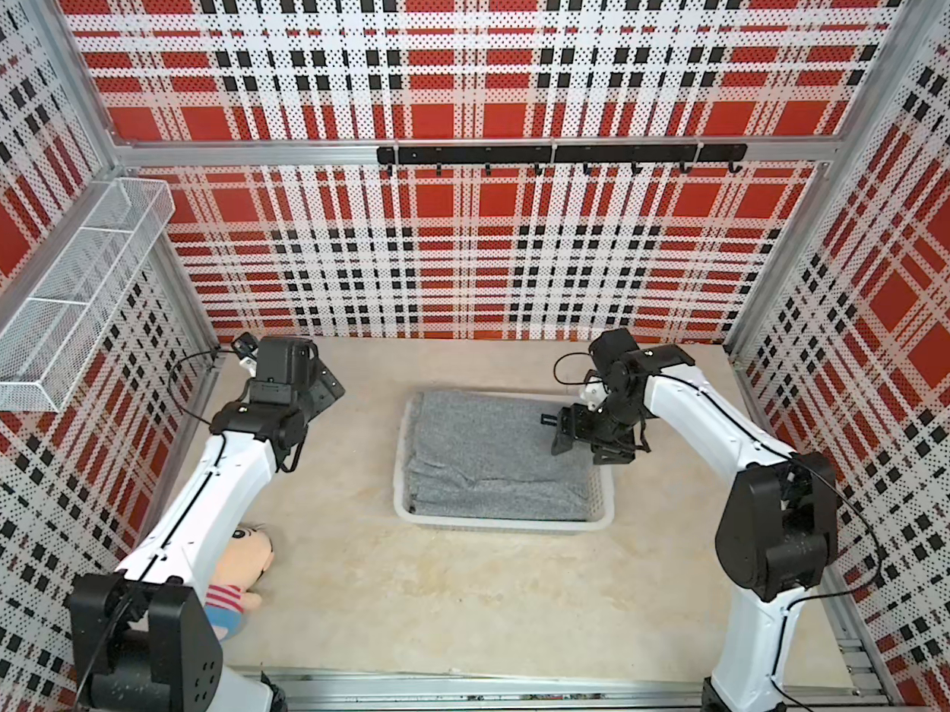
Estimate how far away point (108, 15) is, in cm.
77.7
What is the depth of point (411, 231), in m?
1.07
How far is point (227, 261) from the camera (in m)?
1.11
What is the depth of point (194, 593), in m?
0.45
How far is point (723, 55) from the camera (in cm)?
82.3
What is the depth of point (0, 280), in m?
0.70
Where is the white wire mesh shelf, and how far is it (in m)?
(38, 361), 0.701 m
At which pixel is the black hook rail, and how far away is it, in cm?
(437, 156), 89.8 cm
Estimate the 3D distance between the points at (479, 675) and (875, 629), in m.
0.64
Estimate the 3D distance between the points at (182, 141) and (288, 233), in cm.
22.5
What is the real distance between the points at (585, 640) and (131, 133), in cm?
107.5
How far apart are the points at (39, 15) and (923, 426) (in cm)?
134.1
